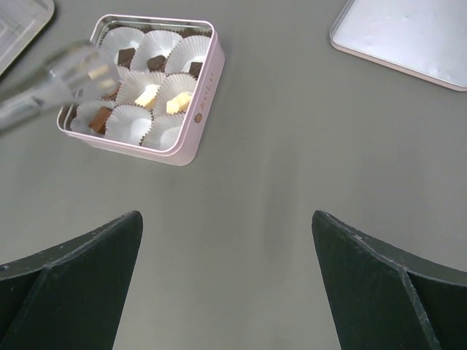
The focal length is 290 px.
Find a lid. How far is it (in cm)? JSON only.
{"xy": [23, 17], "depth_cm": 52.3}
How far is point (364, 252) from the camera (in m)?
0.091
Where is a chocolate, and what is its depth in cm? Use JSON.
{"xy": [156, 62], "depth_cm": 40.4}
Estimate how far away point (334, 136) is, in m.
0.342
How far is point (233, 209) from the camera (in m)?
0.347
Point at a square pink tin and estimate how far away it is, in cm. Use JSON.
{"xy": [182, 152], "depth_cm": 34.5}
